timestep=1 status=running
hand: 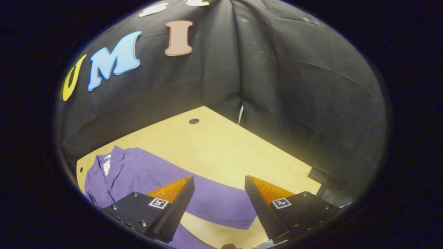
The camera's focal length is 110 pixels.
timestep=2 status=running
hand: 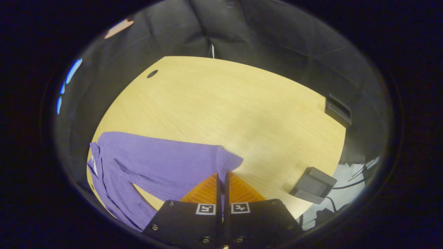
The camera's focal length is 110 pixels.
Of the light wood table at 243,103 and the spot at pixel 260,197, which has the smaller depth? The spot at pixel 260,197
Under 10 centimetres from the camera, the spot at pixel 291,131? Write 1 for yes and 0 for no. 0
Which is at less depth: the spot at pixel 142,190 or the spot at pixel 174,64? The spot at pixel 142,190
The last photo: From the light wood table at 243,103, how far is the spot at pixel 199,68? 18.9 centimetres
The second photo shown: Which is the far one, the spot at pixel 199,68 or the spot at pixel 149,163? The spot at pixel 199,68
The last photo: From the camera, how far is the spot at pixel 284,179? 12.8 centimetres
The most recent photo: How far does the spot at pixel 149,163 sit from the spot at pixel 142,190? 8.4 centimetres
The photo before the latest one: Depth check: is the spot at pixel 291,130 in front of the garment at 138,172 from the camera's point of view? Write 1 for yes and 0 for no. 0
